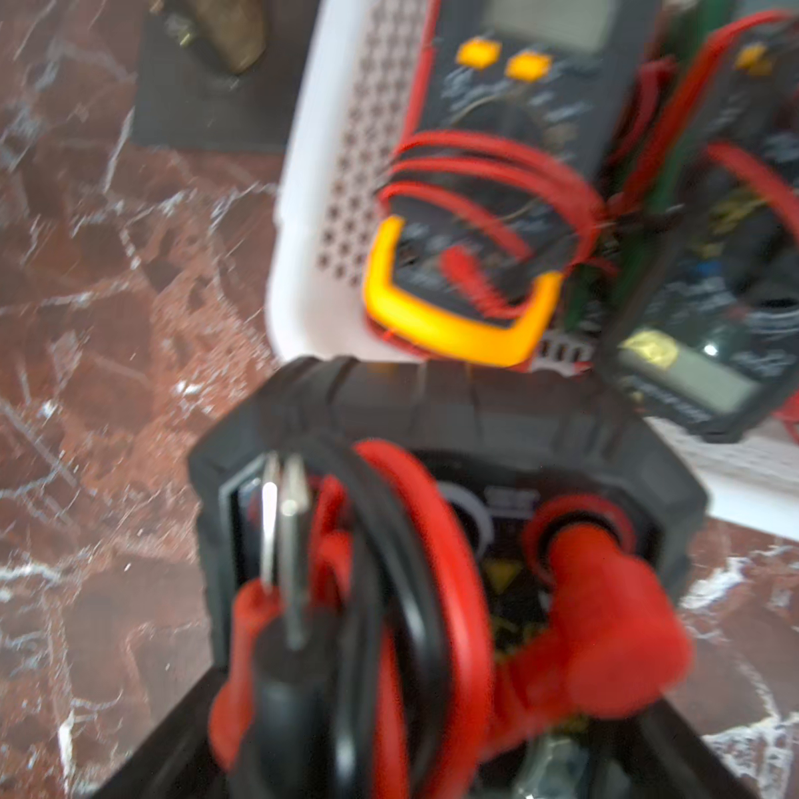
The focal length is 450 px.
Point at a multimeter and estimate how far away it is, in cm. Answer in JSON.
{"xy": [526, 70], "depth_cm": 14.6}
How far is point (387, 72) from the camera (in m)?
0.21
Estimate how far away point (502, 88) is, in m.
0.15
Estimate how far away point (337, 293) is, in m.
0.22
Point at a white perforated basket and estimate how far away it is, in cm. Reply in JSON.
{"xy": [779, 495], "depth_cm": 16.4}
